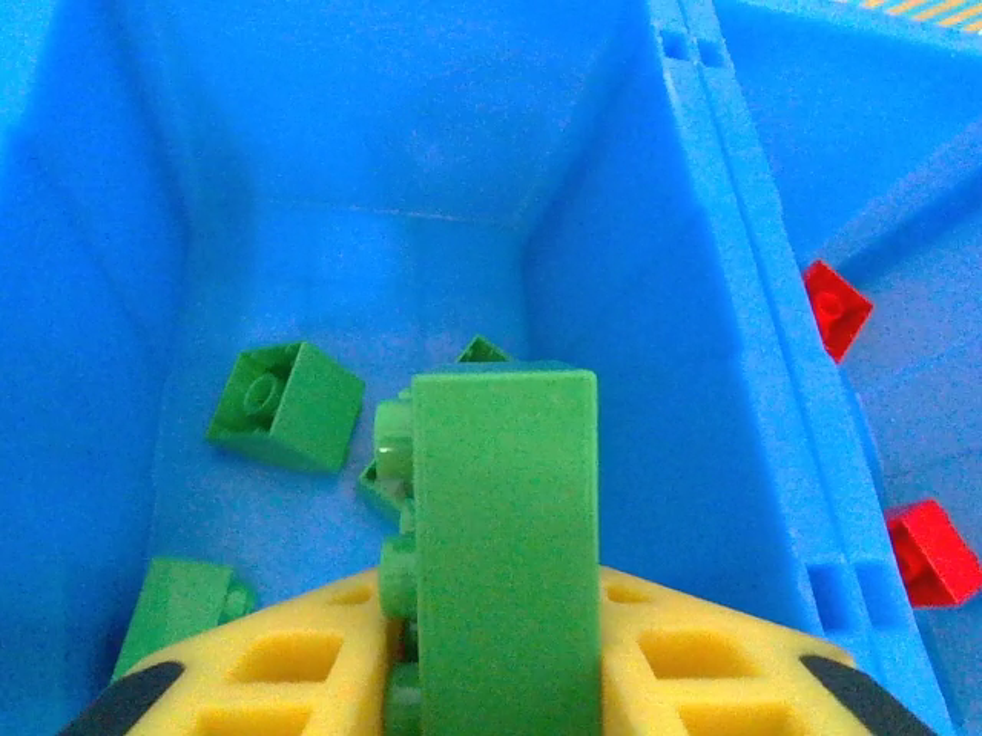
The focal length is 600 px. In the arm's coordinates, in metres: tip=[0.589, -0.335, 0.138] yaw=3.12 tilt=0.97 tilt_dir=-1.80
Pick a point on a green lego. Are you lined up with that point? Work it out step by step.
Green lego: pixel (504, 522)
Spot straight below the gripper: (487, 597)
Gap right in the image: about -0.008 m, after correcting for the viewing angle (in raw pixels, the point is right of the landing spot)
Gap up in the image: about 0.004 m
Image right, in the arm's axes = (cos(yaw), sin(yaw)) = (cos(3.12), sin(3.12)) = (-1.000, 0.022)
Image up, in the arm's axes = (-sin(yaw), cos(yaw)) = (-0.022, -1.000)
Move = gap right * image right + gap up * image up = -0.008 * (-1.000, 0.022) + 0.004 * (-0.022, -1.000) = (0.008, -0.004) m
Goal = tip + move = (0.589, -0.335) + (0.008, -0.004) = (0.597, -0.339) m
Length of the move = sqrt(0.008^2 + (-0.004)^2) = 0.009 m
Lined up (within 0.02 m)? 0.009 < 0.02, so yes
